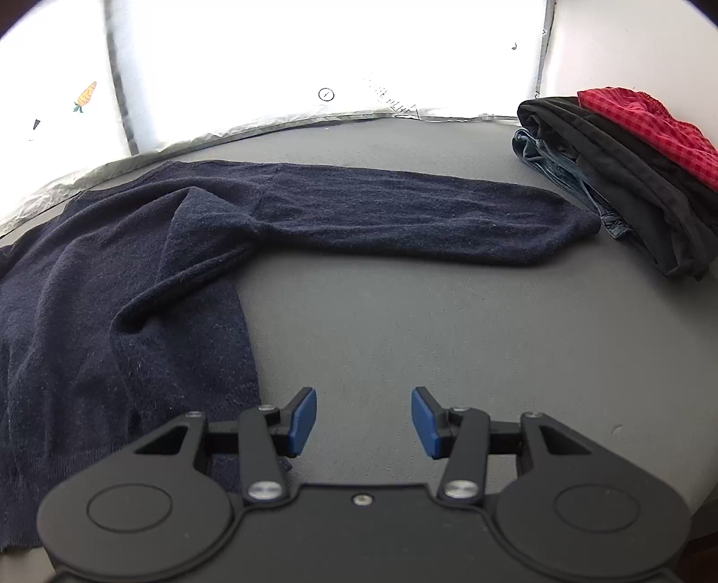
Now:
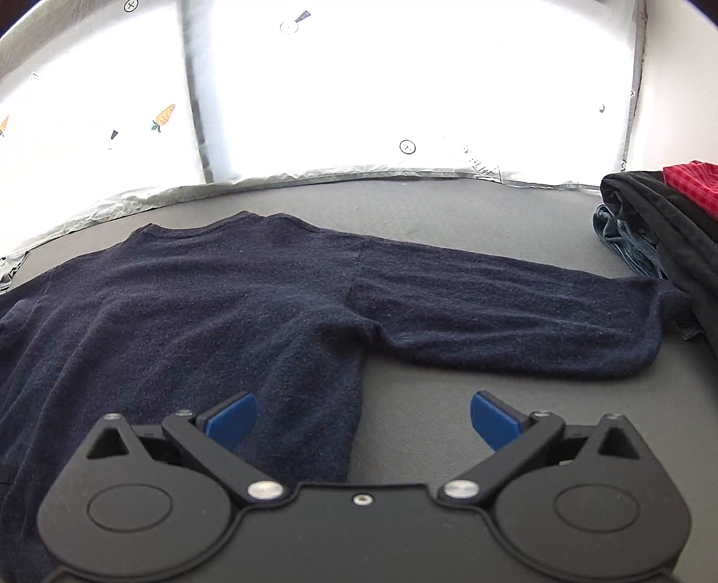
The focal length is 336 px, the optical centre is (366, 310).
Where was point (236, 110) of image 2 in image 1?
[158, 78]
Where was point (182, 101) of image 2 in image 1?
[104, 77]
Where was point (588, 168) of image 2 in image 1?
[501, 99]
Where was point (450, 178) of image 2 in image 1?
[370, 119]
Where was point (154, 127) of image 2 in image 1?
[75, 108]
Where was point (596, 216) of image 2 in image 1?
[514, 140]
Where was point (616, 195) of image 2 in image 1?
[533, 118]
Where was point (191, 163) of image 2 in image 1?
[115, 137]
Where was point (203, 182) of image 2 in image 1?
[128, 155]
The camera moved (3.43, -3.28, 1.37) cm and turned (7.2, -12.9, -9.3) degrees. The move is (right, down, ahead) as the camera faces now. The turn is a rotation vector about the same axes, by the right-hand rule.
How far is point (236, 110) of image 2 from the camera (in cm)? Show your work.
Match in image 1: (158, 78)
Lens distortion: too large to triangulate
Estimated depth ≈ 45.0 cm
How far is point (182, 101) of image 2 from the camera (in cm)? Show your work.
Match in image 1: (104, 77)
Lens distortion: too large to triangulate
Estimated depth ≈ 41.7 cm
